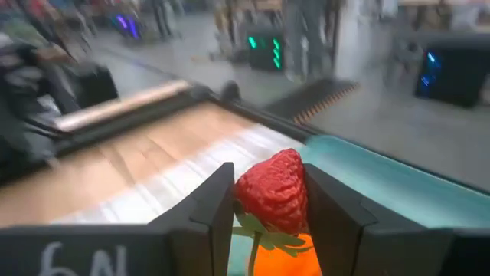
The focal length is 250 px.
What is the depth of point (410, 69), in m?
2.837
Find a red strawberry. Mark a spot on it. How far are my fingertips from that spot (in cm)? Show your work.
Where the fingertips would meet: at (268, 177), depth ≈ 10.9 cm
Red strawberry: at (269, 187), depth ≈ 9.8 cm
Ahead = object depth − fingertip depth = 9.8 − 10.9 = -1.1 cm
Right of the fingertips ≈ 0.0 cm
Down from the fingertips ≈ 0.2 cm
Straight-line distance = √(ahead² + right² + down²) = √((-1.1)² + 0.0² + 0.2²) = 1.1 cm
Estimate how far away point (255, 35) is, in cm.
328.7
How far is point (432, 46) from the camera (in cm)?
223.5
